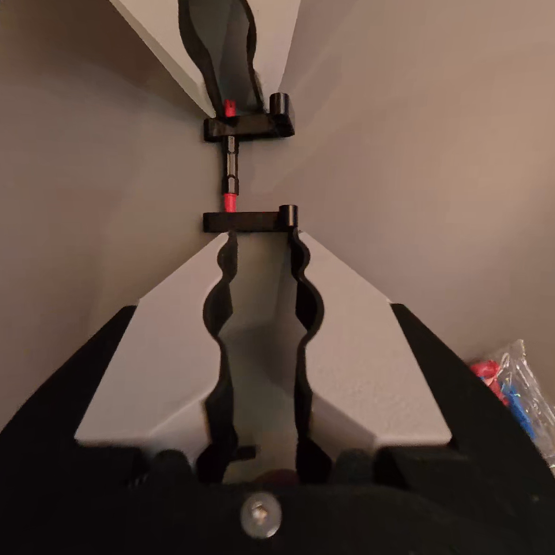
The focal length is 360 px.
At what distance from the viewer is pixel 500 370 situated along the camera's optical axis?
15.0cm

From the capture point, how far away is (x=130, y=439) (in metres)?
0.062

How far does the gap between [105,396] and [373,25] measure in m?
0.169

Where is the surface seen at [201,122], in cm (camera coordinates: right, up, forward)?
(-3.4, 6.9, 15.6)

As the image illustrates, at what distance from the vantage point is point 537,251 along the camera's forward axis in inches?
5.91

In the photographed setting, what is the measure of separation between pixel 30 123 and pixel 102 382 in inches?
5.97

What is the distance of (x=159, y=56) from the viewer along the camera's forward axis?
12.4 centimetres

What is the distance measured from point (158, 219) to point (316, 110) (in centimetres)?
8.5

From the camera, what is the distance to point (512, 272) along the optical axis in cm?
15.1

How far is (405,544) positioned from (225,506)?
24 mm

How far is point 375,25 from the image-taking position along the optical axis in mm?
149

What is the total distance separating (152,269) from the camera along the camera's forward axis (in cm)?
16.1

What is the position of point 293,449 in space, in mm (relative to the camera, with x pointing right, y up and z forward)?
(7, -77, 161)

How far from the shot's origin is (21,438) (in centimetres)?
6.1

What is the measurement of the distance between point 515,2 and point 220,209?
5.77 inches

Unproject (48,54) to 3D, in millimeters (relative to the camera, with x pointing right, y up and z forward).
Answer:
(-106, 103, 158)

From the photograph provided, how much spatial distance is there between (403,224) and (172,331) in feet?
0.362

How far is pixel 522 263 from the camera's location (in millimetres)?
151
